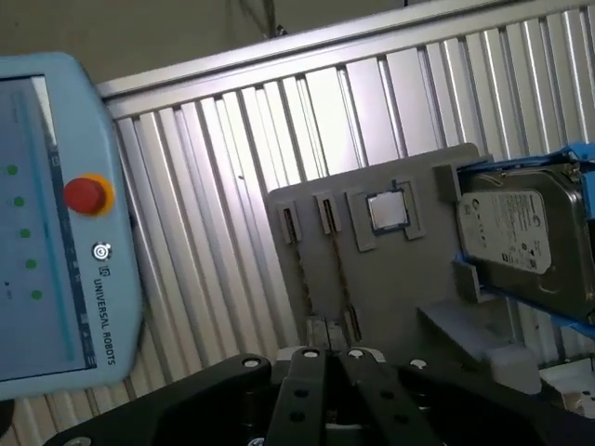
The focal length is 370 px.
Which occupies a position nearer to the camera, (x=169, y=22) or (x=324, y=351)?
(x=324, y=351)

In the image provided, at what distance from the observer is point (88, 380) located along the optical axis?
13.04 inches

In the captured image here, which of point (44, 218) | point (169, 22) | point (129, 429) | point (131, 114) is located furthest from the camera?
point (169, 22)

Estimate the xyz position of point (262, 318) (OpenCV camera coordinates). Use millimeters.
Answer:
(-35, 90, 364)

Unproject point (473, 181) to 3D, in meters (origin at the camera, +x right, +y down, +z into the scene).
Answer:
(0.146, -0.038, 0.304)

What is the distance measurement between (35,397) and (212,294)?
0.207 metres

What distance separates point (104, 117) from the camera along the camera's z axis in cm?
31.5

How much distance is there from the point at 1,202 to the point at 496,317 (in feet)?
1.558

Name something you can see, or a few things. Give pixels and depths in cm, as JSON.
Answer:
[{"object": "grey parts fixture", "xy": [409, 280], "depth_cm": 35.7}, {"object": "red button", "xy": [85, 195], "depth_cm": 29.6}]

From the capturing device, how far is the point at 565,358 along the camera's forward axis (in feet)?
1.239

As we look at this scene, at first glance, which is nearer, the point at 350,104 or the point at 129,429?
the point at 129,429

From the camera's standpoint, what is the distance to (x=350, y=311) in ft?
1.133

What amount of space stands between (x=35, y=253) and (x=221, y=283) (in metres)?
0.166

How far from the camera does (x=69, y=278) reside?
0.325m

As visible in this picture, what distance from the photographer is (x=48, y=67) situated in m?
0.304

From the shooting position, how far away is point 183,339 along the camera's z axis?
0.364m

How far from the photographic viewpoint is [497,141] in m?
0.355

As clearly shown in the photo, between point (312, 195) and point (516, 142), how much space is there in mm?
206
